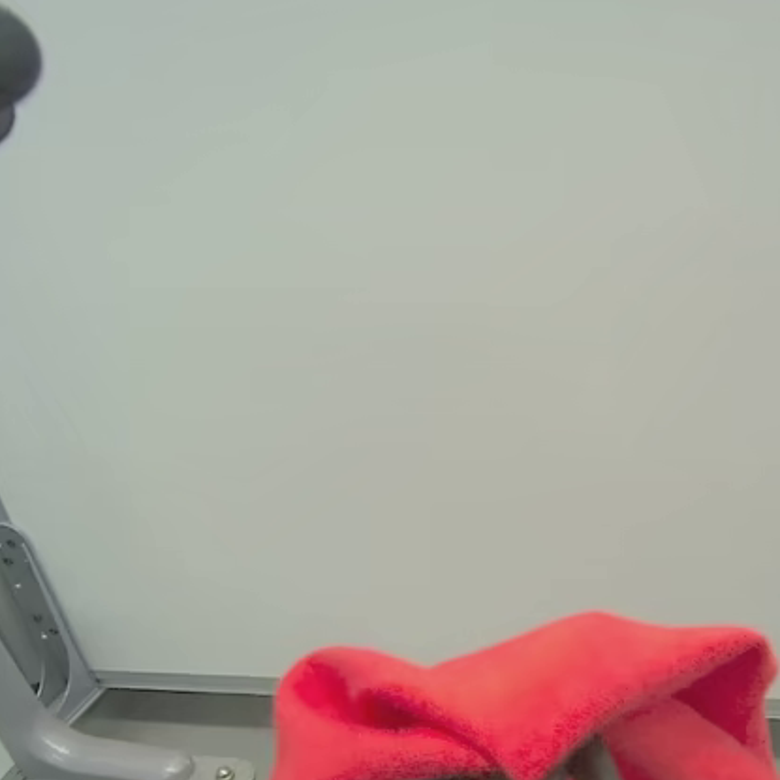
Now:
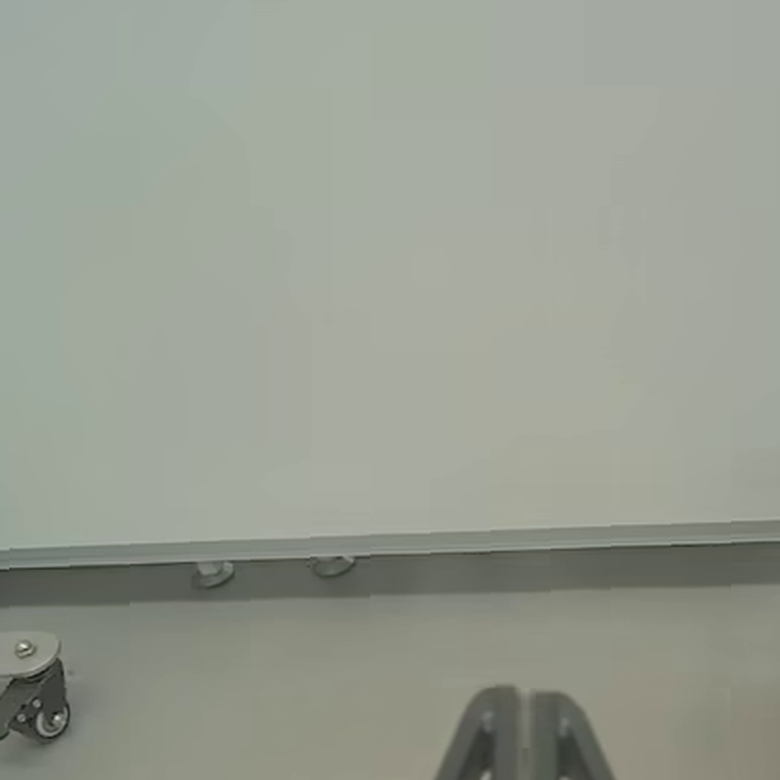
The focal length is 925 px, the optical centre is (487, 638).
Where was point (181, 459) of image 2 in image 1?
[383, 609]
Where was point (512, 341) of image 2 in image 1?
[712, 523]
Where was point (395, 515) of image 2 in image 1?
hidden
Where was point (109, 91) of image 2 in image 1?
[364, 293]
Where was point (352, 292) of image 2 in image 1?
[562, 472]
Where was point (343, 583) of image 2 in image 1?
hidden
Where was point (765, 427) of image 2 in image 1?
out of view
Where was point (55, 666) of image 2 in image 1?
out of view
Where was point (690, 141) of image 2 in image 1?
out of view
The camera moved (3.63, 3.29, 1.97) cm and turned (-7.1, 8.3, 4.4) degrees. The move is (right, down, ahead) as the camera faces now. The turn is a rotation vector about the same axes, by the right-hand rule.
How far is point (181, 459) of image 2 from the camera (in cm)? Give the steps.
Match in image 1: (383, 609)
Lens distortion: small
With the camera's turn undone = (383, 609) rotated by (7.1, -8.3, -4.4) degrees = (235, 504)
Parallax in x = 235 - 181 = 54 px
Pixels from centre = 235 - 487 = -252 px
Depth = (focal length · move right - pixels from centre · move ahead) / parallax = (925 · 3.63 - (-252) · 1.97) / 54 = (3357.75 - (-496.44)) / 54 = 3854.19 / 54 = 71.4 cm
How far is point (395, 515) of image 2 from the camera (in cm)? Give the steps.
Match in image 1: hidden, so can't triangulate
Estimated depth ≈ 73.3 cm
